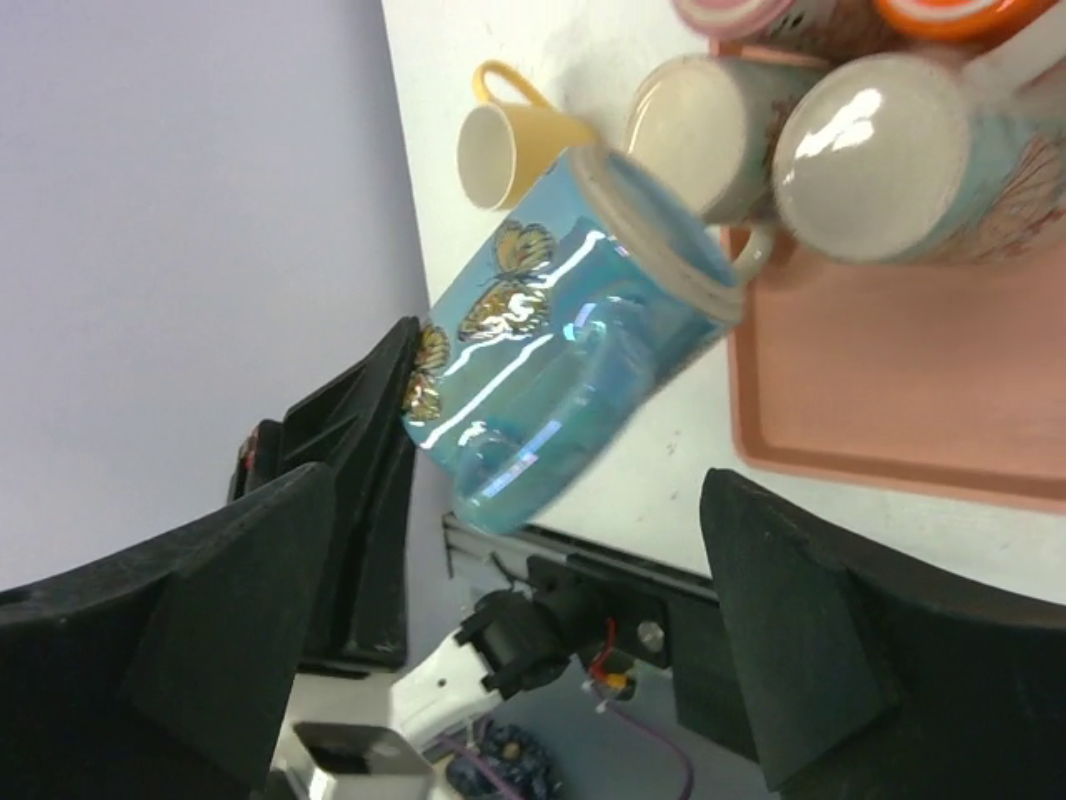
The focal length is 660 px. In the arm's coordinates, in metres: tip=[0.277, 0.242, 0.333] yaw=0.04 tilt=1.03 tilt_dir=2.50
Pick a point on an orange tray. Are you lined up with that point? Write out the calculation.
Orange tray: at (908, 375)
Going straight down, the gripper lands at: (1013, 325)
Offset right in the image ≈ -0.045 m
Offset up in the image ≈ -0.036 m
Image right, in the arm's axes = (cos(yaw), sin(yaw)) = (cos(0.04), sin(0.04)) = (0.999, 0.040)
Image up, in the arm's axes = (-sin(yaw), cos(yaw)) = (-0.040, 0.999)
Move = offset right × image right + offset up × image up = -0.045 × (0.999, 0.040) + (-0.036) × (-0.040, 0.999) = (-0.044, -0.038) m
Target = tip + move = (0.277, 0.242) + (-0.044, -0.038) = (0.233, 0.204) m
Distance to move = √((-0.044)² + (-0.038)²) = 0.058 m
Lined up (within 0.02 m)? 0.058 ≥ 0.02, so no
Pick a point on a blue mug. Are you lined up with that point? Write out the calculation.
Blue mug: at (602, 287)
Going straight down, the gripper lands at: (1013, 325)
Offset right in the image ≈ -0.032 m
Offset up in the image ≈ 0.036 m
Image right, in the arm's axes = (cos(yaw), sin(yaw)) = (cos(0.04), sin(0.04)) = (0.999, 0.040)
Image up, in the arm's axes = (-sin(yaw), cos(yaw)) = (-0.040, 0.999)
Move = offset right × image right + offset up × image up = -0.032 × (0.999, 0.040) + 0.036 × (-0.040, 0.999) = (-0.033, 0.035) m
Target = tip + move = (0.277, 0.242) + (-0.033, 0.035) = (0.244, 0.277) m
Distance to move = √((-0.033)² + 0.035²) = 0.048 m
Lined up (within 0.02 m)? 0.048 ≥ 0.02, so no
